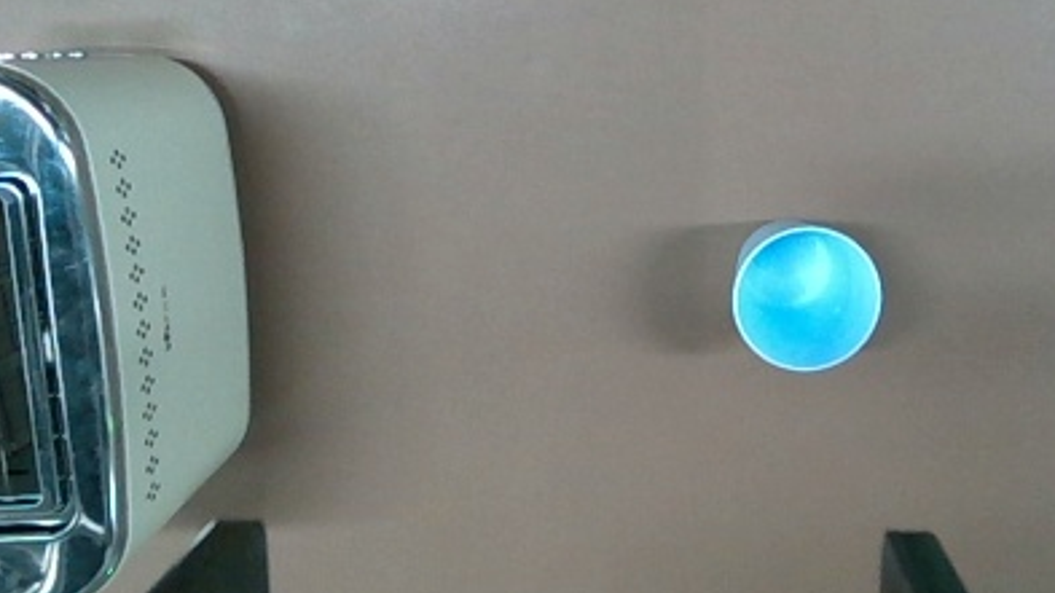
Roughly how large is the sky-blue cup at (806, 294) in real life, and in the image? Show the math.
Real span ≈ 8.5 cm
Edge pixels: (790, 370), (822, 226)
Apparent span = √((822 - 790)² + (370 - 226)²) = 148 px
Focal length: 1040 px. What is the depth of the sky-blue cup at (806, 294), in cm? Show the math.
Distance = focal length · real span / apparent span = 1040 · 8.5 / 148 = 59.7 cm
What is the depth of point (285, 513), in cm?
64.4
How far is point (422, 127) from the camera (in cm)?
61.0
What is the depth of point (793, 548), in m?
0.649
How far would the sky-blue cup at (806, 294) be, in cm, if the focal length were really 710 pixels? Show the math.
Distance = focal length · real span / apparent span = 710 · 8.5 / 148 = 40.8 cm
